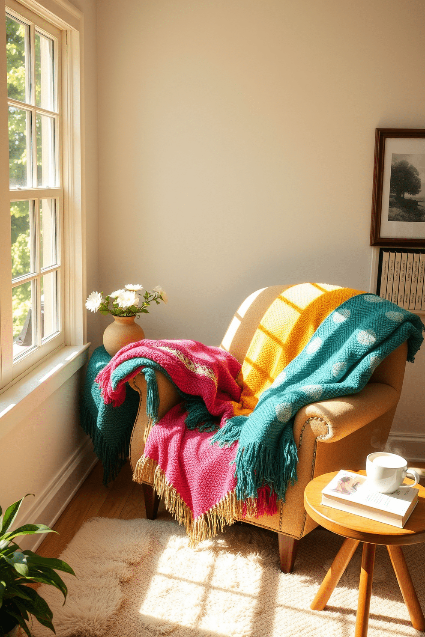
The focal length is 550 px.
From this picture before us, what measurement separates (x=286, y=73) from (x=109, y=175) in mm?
1045

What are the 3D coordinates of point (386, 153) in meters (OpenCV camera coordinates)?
(0.88, -0.84, 2.77)

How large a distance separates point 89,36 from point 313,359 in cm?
190

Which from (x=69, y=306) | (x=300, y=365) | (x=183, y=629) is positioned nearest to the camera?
(x=183, y=629)

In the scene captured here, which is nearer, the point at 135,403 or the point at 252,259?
the point at 135,403

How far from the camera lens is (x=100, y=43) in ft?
9.18

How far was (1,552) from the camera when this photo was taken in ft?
4.44

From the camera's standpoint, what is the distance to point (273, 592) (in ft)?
6.23

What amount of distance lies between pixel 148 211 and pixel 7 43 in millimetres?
1134

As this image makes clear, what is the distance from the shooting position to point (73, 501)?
246 centimetres

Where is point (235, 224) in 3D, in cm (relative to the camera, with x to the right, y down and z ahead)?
(12, -50, 290)

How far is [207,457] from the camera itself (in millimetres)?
2021

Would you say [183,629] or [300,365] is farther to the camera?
[300,365]

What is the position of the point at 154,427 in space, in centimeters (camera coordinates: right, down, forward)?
(-23, 43, 216)

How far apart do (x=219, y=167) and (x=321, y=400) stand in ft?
4.85

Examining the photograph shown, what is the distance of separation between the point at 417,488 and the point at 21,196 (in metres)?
1.69

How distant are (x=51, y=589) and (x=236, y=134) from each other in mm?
2212

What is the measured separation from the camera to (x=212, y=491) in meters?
1.99

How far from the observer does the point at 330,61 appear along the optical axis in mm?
2727

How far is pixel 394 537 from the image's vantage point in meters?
1.44

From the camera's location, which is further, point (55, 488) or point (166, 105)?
point (166, 105)

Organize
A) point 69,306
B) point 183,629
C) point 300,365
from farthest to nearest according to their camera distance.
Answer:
point 69,306 > point 300,365 > point 183,629

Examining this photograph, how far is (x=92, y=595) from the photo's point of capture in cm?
183
